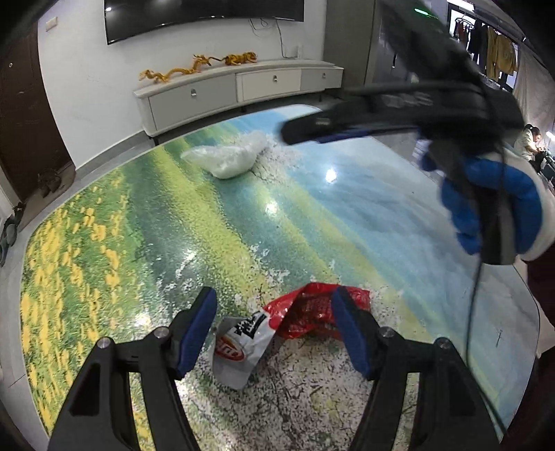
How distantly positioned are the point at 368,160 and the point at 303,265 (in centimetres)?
18.3

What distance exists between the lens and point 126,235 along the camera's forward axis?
0.173 metres

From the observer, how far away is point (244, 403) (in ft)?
0.324

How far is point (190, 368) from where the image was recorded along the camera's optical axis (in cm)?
6.8

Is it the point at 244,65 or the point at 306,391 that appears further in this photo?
the point at 244,65

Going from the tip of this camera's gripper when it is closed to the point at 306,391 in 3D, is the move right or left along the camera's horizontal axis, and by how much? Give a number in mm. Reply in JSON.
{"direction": "right", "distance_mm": 20}

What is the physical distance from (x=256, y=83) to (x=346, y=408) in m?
1.646

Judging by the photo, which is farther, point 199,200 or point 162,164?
point 162,164

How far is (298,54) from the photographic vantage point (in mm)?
1451

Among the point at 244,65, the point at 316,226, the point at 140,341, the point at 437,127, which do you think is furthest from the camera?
the point at 244,65

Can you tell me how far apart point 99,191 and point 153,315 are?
0.209 meters

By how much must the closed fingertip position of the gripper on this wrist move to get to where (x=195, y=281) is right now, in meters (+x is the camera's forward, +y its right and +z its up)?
(0.018, -0.058, -0.001)

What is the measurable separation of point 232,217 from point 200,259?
0.049 meters

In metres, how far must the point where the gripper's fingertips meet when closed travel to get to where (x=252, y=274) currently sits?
0.029

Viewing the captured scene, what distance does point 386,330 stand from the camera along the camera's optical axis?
0.074 m

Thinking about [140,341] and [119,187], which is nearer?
[140,341]

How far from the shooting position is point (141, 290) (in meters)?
0.141

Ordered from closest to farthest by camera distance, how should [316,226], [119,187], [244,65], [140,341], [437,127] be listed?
1. [140,341]
2. [437,127]
3. [316,226]
4. [119,187]
5. [244,65]

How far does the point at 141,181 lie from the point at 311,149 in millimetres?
220

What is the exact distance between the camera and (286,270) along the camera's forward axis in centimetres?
15.6

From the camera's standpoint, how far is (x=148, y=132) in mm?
1012

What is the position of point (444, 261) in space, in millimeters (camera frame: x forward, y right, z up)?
(159, 166, -26)

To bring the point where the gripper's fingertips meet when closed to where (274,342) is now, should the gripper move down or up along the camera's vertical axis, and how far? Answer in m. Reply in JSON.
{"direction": "down", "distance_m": 0.034}

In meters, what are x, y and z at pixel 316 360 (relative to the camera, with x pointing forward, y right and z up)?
(0.117, 0.026, -0.080)

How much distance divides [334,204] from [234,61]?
154.2 cm

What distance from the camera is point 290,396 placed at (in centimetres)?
10.2

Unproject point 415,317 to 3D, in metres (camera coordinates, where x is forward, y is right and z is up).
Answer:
(0.129, 0.108, -0.064)
